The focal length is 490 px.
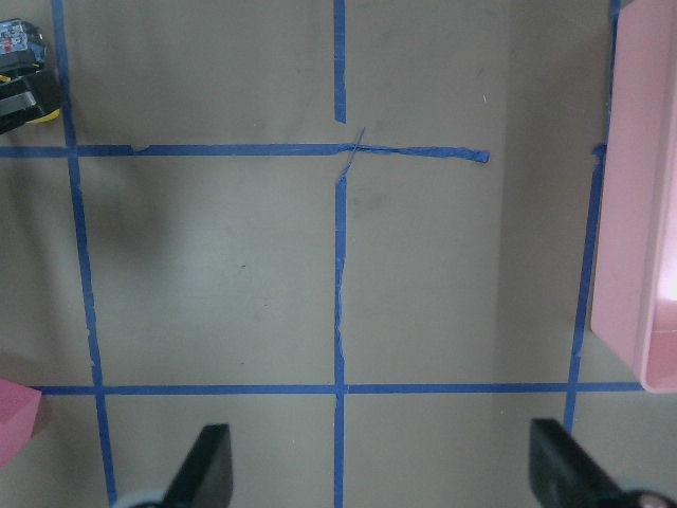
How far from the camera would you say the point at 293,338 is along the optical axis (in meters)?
0.48

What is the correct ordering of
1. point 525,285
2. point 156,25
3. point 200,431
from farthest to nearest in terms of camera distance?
1. point 200,431
2. point 525,285
3. point 156,25

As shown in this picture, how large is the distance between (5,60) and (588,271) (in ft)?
1.78

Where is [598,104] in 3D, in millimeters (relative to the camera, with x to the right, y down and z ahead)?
(229, -134, 434)

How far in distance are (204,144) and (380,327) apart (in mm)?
237

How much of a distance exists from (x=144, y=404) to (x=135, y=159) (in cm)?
24.4

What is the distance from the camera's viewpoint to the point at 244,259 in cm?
46.5

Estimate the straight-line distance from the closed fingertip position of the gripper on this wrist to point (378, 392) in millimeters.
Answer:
345

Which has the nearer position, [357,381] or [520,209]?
[520,209]

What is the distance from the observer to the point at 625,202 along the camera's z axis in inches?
16.08

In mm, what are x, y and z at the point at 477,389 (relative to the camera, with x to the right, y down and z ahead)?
(139, 135, 495)

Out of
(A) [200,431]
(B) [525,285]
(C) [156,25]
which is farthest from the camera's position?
(A) [200,431]

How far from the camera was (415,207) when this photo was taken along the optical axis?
454mm

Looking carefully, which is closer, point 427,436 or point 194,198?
point 194,198

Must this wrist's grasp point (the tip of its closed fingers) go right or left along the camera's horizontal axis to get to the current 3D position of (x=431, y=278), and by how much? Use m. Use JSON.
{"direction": "right", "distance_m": 0.075}

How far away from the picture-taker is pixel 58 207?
1.486ft

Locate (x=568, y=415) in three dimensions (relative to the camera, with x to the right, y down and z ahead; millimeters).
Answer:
(234, 164, 502)

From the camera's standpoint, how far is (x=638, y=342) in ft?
1.28

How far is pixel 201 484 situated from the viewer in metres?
0.12

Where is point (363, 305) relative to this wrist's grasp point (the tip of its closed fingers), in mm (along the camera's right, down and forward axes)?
(11, -10, 315)

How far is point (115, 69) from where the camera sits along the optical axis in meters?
0.43

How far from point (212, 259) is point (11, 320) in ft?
0.69

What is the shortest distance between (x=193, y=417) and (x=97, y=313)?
14.0cm

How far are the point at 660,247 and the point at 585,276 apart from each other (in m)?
0.11

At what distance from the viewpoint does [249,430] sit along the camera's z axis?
19.80 inches

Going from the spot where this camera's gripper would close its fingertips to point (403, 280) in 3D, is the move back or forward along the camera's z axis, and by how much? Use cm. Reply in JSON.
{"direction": "forward", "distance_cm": 30.9}

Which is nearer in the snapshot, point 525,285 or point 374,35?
point 374,35
